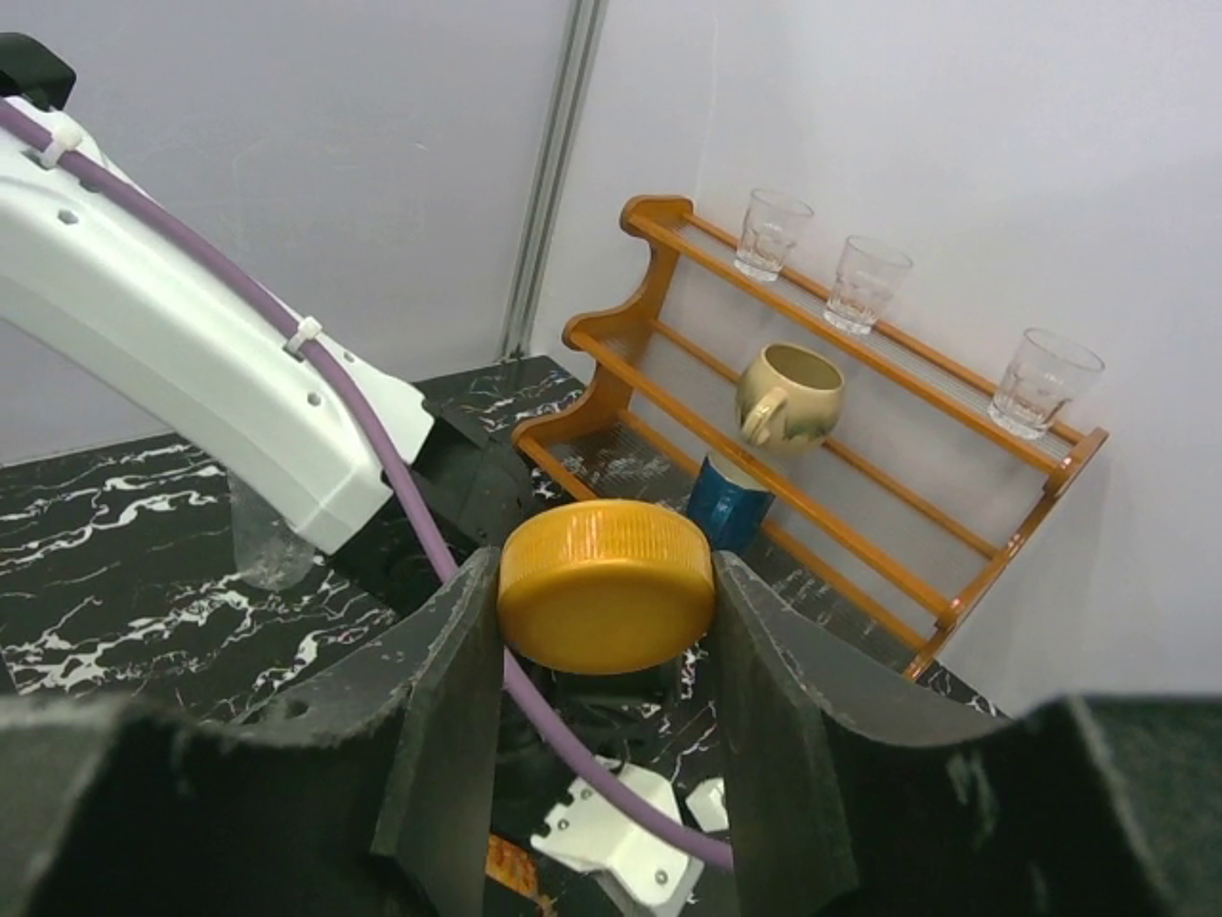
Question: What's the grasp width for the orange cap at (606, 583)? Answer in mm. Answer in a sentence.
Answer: A gripper closing on the orange cap at (606, 583) needs an opening of about 36 millimetres.

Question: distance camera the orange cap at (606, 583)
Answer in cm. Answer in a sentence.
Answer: The distance from the camera to the orange cap at (606, 583) is 11.9 centimetres.

